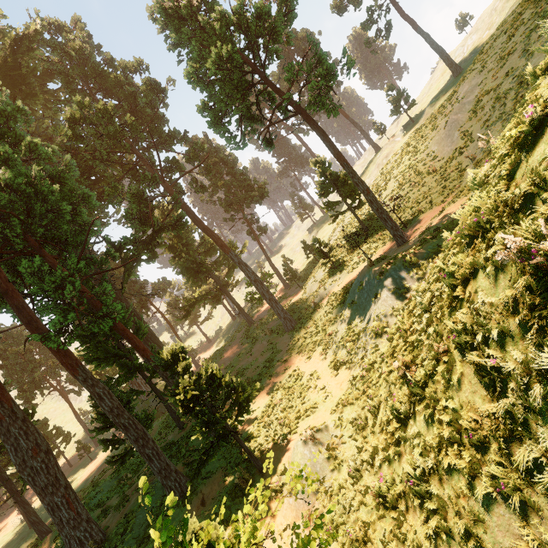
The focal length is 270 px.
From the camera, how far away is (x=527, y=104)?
427 cm

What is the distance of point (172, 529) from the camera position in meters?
3.26

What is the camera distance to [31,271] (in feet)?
34.8

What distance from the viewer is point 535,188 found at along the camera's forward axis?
11.0 ft

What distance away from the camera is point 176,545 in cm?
330

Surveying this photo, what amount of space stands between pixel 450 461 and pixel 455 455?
0.40 ft

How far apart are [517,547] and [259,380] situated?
16322 mm

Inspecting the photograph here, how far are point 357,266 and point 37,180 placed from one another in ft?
66.7

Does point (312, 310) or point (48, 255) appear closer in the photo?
point (48, 255)

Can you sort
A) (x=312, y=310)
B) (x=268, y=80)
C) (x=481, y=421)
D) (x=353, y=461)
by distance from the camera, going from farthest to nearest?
(x=312, y=310)
(x=268, y=80)
(x=353, y=461)
(x=481, y=421)

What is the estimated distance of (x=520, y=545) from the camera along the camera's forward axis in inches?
146

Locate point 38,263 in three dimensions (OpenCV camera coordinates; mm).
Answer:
(-9208, -419, 10734)

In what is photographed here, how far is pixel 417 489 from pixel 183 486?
11.4 metres

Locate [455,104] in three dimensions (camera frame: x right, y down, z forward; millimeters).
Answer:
(15398, -14311, 23188)

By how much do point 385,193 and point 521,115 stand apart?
1058 inches

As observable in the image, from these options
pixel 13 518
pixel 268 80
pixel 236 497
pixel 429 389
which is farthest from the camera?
pixel 13 518

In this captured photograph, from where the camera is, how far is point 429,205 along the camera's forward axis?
20.0 m

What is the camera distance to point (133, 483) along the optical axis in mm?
16391

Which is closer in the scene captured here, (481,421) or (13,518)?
(481,421)

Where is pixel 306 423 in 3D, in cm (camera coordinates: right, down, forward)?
(137, 620, 1138)

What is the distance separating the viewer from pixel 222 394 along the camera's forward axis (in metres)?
21.6

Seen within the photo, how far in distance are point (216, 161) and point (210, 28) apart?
1997cm

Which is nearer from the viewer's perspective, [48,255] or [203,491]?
[203,491]
